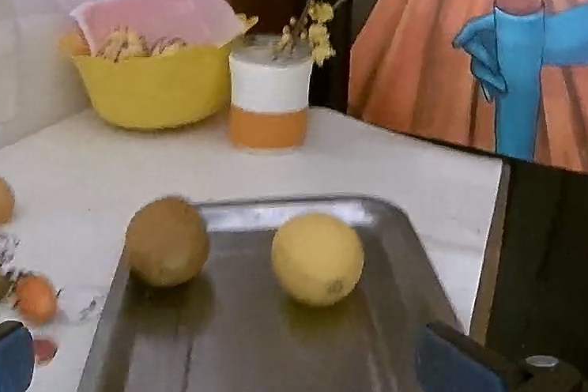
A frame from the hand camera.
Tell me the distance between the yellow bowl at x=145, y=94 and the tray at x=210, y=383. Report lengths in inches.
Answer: Roughly 14.1 inches
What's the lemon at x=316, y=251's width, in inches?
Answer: Roughly 2.2 inches
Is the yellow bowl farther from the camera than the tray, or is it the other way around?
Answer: The yellow bowl
